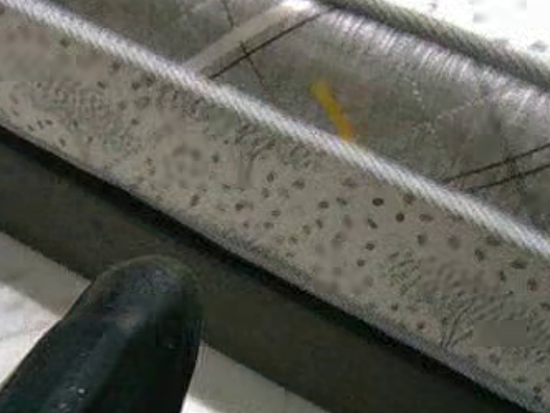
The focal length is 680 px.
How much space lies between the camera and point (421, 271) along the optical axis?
0.36m

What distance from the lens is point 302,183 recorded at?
36.9cm

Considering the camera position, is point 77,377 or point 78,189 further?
point 78,189

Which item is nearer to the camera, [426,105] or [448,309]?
[426,105]

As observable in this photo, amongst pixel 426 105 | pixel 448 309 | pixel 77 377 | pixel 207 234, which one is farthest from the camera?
pixel 207 234

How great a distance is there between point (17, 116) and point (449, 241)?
1.117 feet

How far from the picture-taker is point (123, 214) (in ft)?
1.71

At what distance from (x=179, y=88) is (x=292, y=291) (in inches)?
6.34

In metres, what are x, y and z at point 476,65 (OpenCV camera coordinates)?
(0.088, -0.062, 0.292)

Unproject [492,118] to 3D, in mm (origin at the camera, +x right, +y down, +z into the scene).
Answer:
(95, -38, 287)

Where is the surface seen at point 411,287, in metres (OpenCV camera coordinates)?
(0.077, 0.046, 0.373)

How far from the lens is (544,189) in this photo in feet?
0.93

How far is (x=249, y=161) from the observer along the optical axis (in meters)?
0.39

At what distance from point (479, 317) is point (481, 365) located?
0.05m

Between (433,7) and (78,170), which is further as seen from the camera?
(78,170)

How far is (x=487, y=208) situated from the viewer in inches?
11.85

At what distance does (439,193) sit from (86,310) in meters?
0.25

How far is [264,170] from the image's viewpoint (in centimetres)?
38.2

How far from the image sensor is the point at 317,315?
460 mm

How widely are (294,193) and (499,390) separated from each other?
0.575 ft

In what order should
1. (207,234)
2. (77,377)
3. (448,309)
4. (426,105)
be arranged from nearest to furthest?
1. (77,377)
2. (426,105)
3. (448,309)
4. (207,234)

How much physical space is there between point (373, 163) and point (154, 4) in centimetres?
14.0

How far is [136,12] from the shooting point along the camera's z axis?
0.37 m
